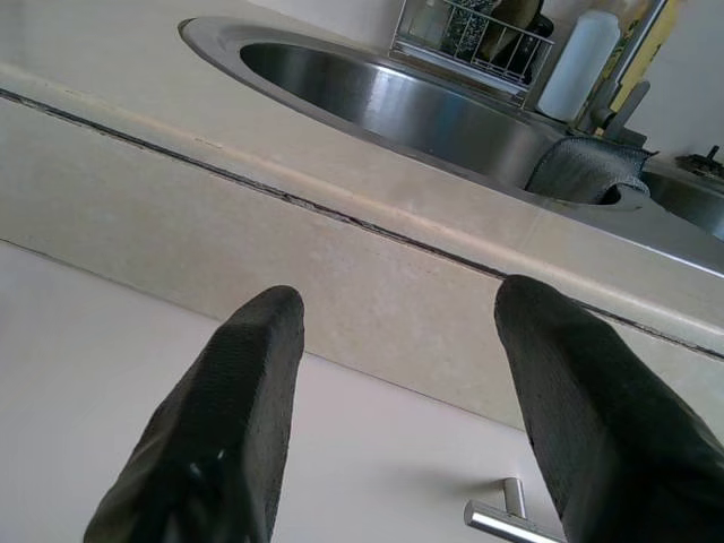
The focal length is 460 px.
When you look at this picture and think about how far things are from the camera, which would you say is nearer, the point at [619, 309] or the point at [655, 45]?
I'd say the point at [619, 309].

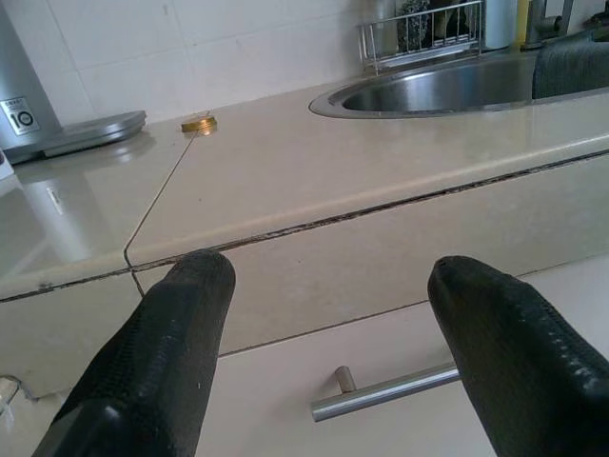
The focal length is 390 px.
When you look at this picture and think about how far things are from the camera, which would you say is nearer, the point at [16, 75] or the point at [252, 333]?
I'd say the point at [252, 333].

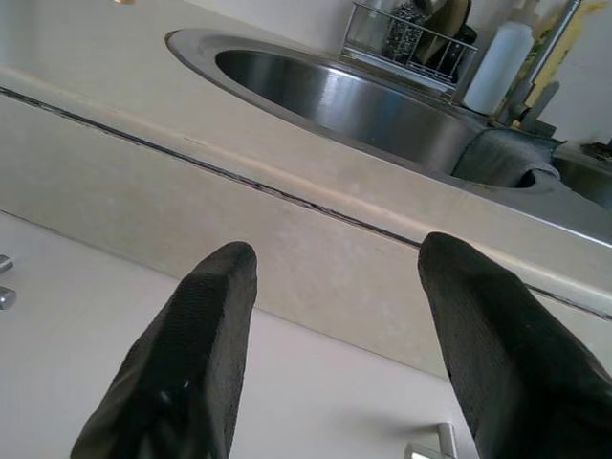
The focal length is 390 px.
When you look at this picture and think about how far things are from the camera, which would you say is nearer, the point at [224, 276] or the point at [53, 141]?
I'd say the point at [224, 276].

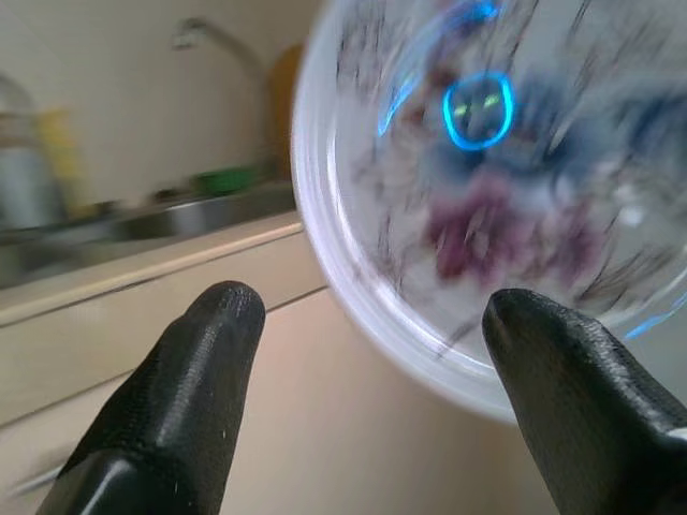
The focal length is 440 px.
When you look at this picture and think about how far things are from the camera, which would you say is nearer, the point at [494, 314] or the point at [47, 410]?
I'd say the point at [494, 314].

